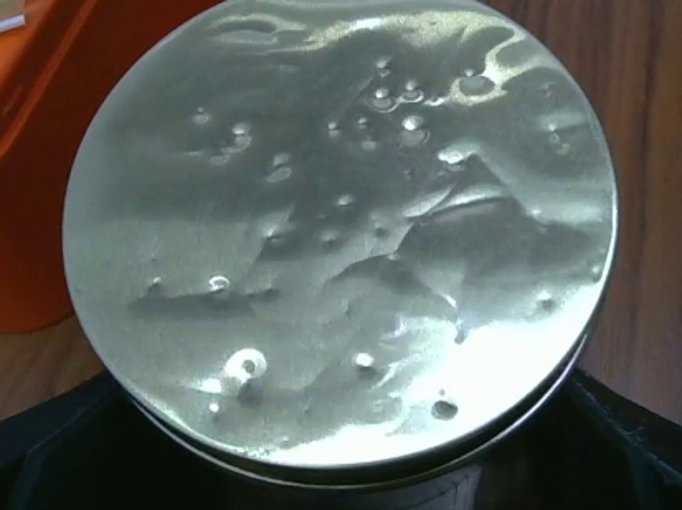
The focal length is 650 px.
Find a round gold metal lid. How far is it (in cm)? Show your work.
Position in the image: (339, 238)
Endpoints: (65, 251), (614, 193)
Apparent size = √((614 − 65)² + (251 − 193)²) = 552 px
Real size ≈ 7.8 cm
Depth = focal length × real size / apparent size = 650 × 7.8 / 552 = 9.2 cm
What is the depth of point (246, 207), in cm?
9.2
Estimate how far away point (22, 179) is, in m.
0.125
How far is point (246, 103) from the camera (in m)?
0.100
